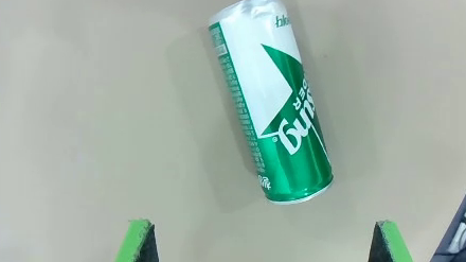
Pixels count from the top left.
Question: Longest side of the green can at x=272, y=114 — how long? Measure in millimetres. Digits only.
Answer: 136

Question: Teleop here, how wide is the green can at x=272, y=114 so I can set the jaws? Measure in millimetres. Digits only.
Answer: 48

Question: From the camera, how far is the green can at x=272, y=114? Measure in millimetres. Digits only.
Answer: 235

